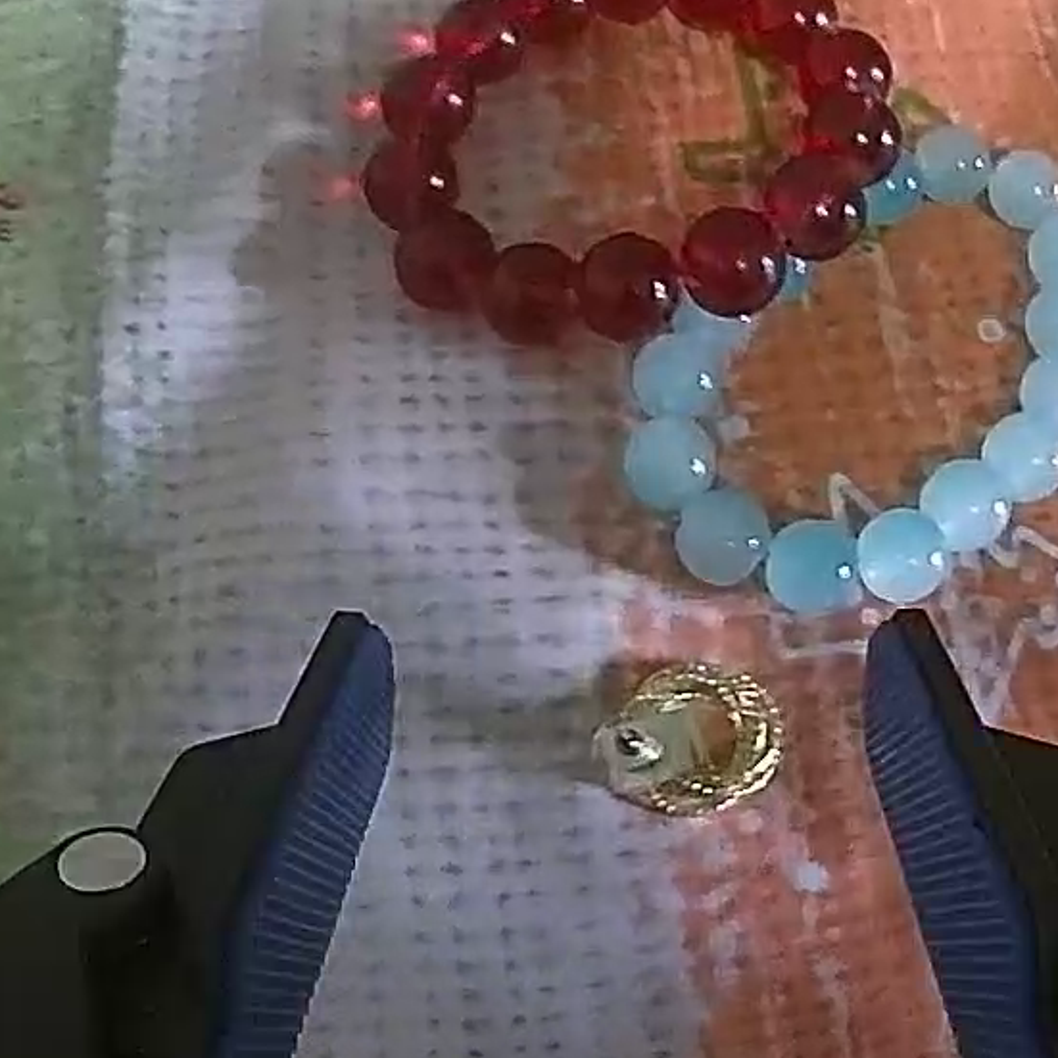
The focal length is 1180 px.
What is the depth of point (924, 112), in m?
0.17
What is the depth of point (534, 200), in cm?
16.4
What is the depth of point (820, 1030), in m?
0.12
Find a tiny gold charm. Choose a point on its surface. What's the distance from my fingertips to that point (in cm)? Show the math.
Where the fingertips would meet: pixel (623, 664), depth ~ 13.1 cm
Tiny gold charm: pixel (696, 738), depth ~ 13.7 cm
Forward = object depth - fingertip depth = 13.7 - 13.1 = 0.6 cm
Right of the fingertips ~ 0.9 cm
Down from the fingertips ~ 1.1 cm
Distance = sqrt(forward**2 + right**2 + down**2) = sqrt(0.6**2 + 0.9**2 + 1.1**2) = 1.5 cm
